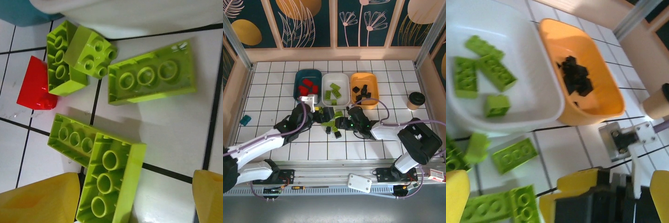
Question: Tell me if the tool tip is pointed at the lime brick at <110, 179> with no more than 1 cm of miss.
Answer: No.

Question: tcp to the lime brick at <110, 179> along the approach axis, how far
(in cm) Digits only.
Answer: 1.9

